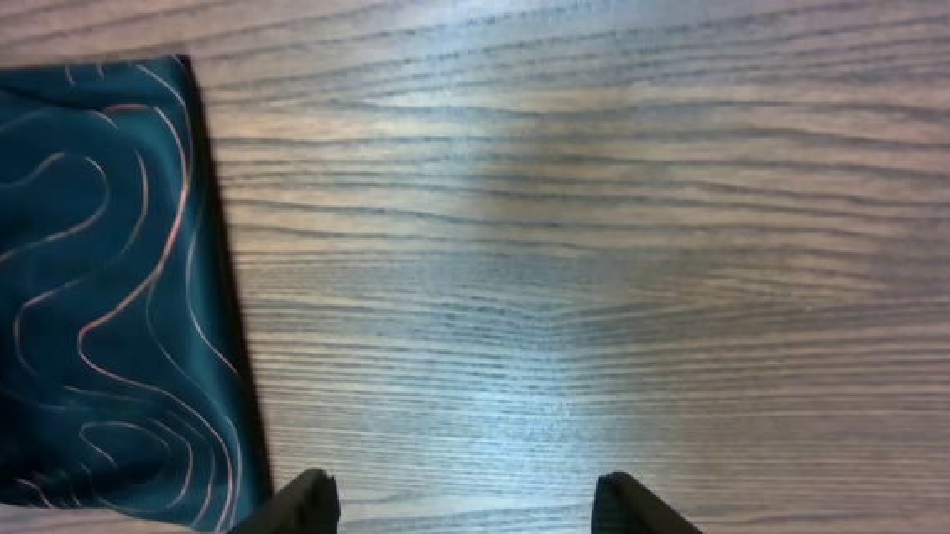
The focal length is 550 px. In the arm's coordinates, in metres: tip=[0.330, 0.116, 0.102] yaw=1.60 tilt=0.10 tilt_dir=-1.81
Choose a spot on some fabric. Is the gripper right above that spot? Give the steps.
Fabric: at (93, 405)
Where the gripper would land: (496, 278)
Error right in the picture ≈ -0.176 m
Error up in the picture ≈ -0.068 m
Picture right, in the arm's axes = (cos(yaw), sin(yaw)) = (cos(1.60), sin(1.60)) = (-0.029, 1.000)
Picture up, in the arm's axes = (-sin(yaw), cos(yaw)) = (-1.000, -0.029)
Move = error right × picture right + error up × picture up = -0.176 × (-0.029, 1.000) + (-0.068) × (-1.000, -0.029) = (0.073, -0.174) m
Target = tip + move = (0.330, 0.116) + (0.073, -0.174) = (0.403, -0.058) m
Length of the move = √(0.073² + (-0.174)²) = 0.189 m
Lined up (within 0.02 m)? 0.189 ≥ 0.02, so no
